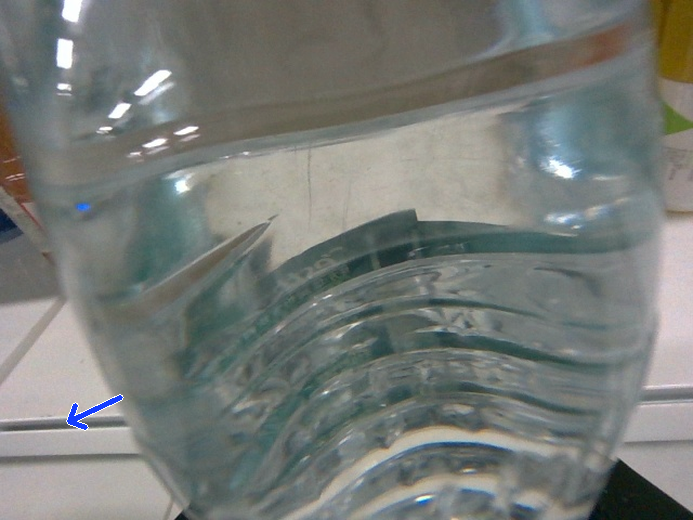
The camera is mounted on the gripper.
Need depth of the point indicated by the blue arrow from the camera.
It's 32.6 cm away.
